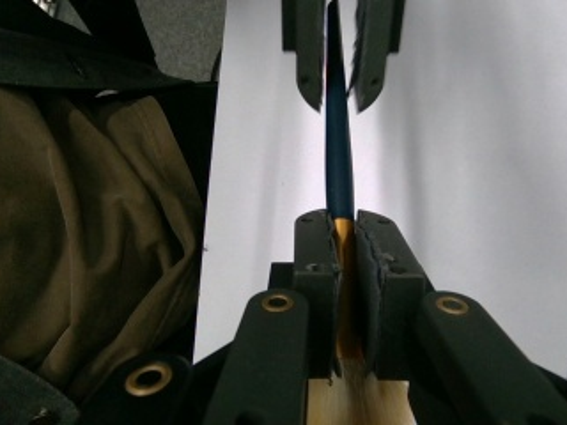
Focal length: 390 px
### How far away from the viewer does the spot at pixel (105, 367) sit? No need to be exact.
Approximately 28 cm

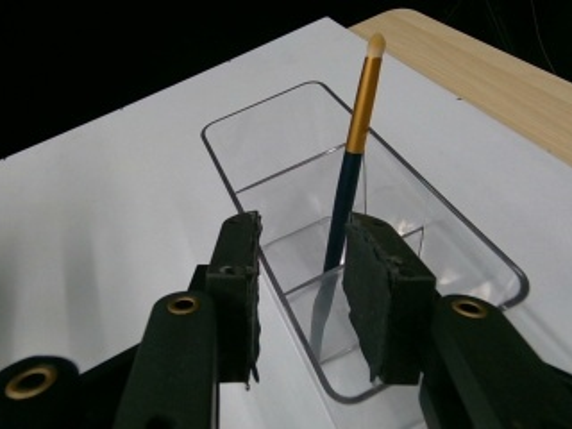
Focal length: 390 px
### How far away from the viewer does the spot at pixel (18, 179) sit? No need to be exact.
Approximately 35 cm

